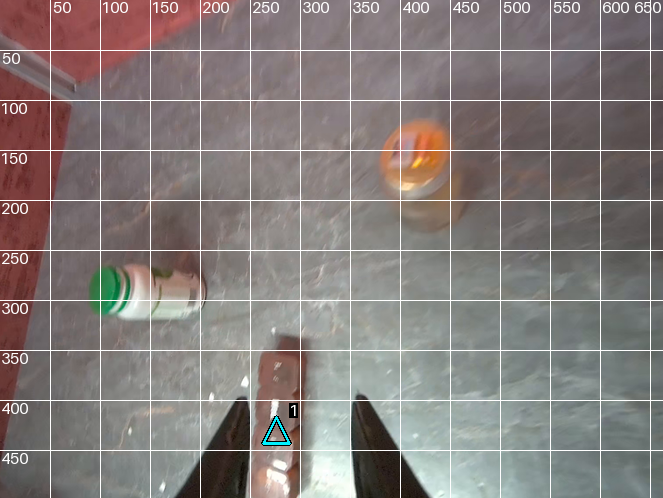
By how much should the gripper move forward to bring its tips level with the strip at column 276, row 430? 4.0 inches
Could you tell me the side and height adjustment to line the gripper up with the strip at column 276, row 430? left: 0.6 inches, down: 6.3 inches
